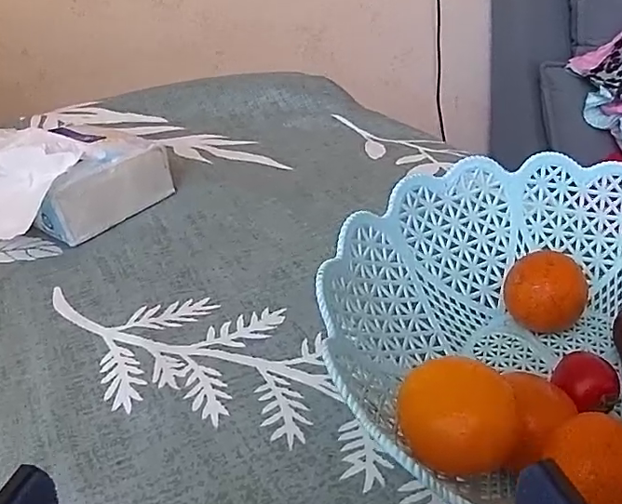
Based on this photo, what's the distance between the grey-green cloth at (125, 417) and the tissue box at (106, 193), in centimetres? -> 17.3
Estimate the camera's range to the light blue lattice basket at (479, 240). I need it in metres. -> 0.281
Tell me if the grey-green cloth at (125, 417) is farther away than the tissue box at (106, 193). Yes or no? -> No.
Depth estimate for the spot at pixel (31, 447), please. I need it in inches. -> 8.1
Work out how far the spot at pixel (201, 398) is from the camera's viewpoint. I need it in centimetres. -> 23.2
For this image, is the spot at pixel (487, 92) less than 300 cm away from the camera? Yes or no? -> Yes.
